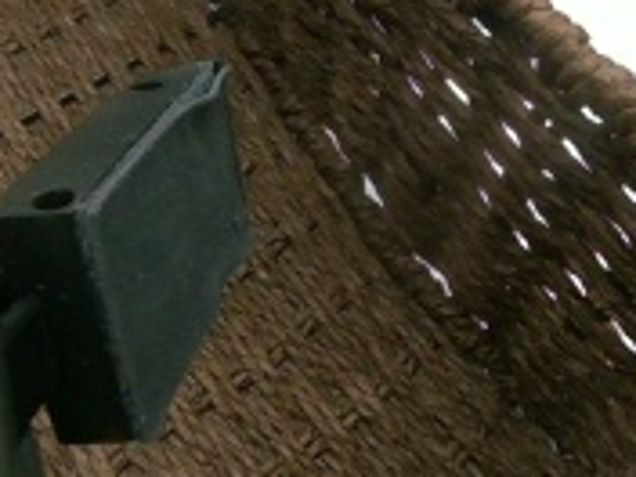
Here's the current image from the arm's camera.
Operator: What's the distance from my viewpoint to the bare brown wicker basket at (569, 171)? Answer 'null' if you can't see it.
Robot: Roughly 0.139 metres from the viewpoint.
